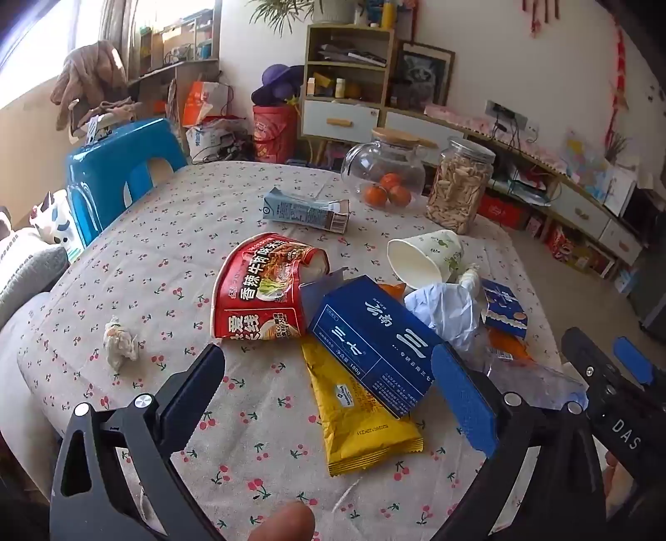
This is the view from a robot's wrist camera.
| the cherry-print tablecloth at (175, 258) camera range | 29.6 cm |
| shallower of the red noodle cup at (262, 291) and the long blue box at (374, 345) | The long blue box |
| the surface at (357, 447) z distance from camera | 15.5 cm |
